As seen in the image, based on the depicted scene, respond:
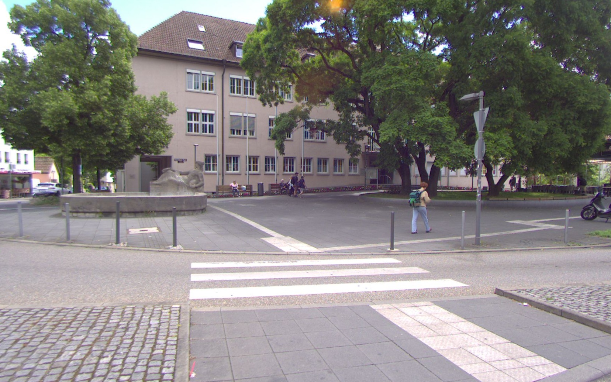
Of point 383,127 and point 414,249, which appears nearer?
point 414,249

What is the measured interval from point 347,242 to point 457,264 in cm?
284

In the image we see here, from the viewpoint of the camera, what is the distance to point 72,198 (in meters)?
13.0

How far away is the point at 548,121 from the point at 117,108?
22.4 metres

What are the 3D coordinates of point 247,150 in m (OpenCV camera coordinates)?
(-5.47, -3.63, 33.79)

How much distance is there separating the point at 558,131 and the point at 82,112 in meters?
25.0

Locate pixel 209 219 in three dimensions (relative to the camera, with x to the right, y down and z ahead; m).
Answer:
(-3.26, 0.94, 12.30)

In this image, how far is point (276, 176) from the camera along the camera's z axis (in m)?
35.3

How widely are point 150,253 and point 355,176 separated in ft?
109

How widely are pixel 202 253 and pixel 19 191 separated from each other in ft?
159

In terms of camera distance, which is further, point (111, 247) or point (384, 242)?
point (384, 242)

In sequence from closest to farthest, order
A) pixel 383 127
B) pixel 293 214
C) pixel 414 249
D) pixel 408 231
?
pixel 414 249 → pixel 408 231 → pixel 293 214 → pixel 383 127

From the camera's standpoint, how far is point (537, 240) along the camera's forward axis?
10393mm

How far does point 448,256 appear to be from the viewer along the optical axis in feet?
26.7

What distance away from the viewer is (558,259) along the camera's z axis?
26.0ft

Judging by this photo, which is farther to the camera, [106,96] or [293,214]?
[106,96]

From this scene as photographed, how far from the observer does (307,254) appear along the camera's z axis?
8129 mm

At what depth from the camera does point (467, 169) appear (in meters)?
23.5

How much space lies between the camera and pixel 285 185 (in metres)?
30.0

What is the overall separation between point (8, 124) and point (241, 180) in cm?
1814

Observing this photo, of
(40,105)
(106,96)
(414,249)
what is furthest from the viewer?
(106,96)

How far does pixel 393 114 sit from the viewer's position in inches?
676

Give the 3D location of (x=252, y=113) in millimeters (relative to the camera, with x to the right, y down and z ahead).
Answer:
(-4951, -6971, 33908)
